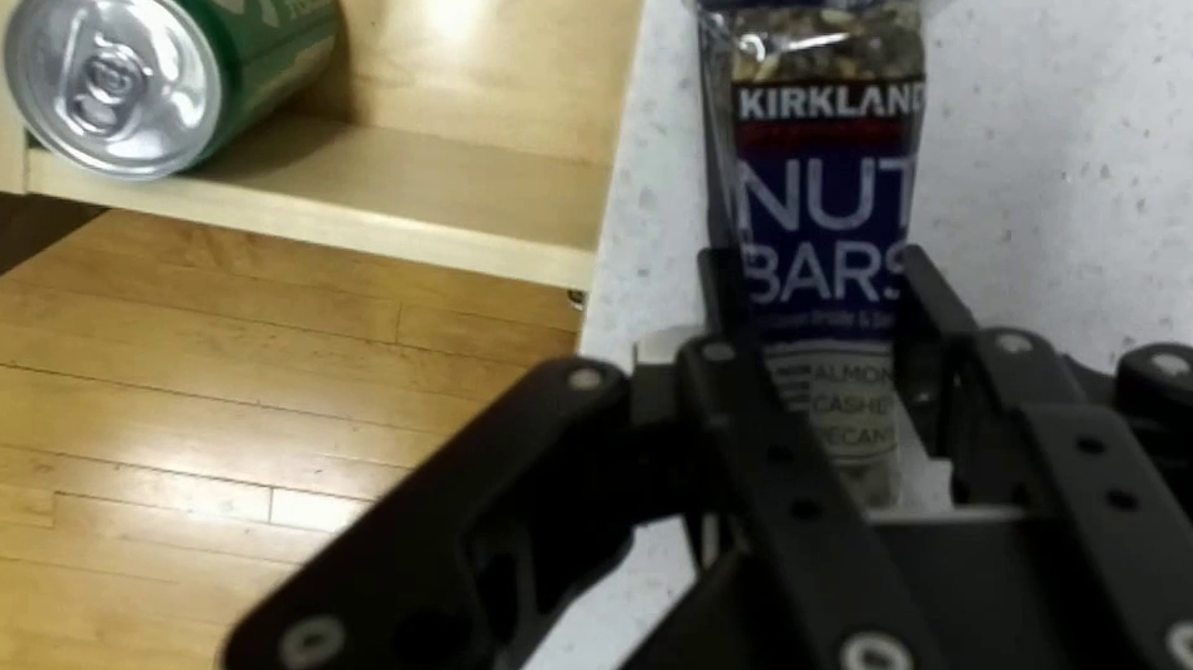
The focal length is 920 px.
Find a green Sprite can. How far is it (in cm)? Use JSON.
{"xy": [270, 19], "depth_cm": 26.7}
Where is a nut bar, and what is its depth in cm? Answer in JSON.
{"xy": [827, 68], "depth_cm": 13.4}
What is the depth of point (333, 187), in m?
0.275
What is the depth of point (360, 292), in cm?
112.0
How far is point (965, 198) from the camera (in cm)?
19.5
